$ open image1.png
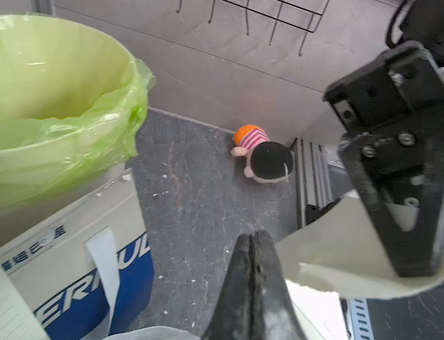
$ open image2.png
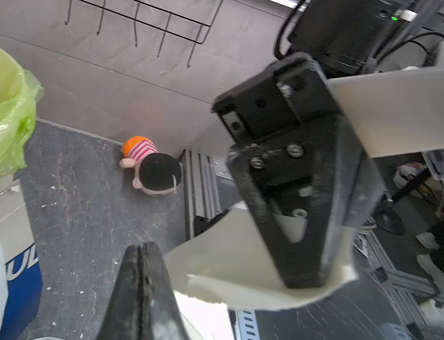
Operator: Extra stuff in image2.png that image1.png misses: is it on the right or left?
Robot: right
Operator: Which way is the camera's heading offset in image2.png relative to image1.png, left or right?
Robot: right
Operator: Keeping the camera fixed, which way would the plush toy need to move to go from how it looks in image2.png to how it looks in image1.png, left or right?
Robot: right
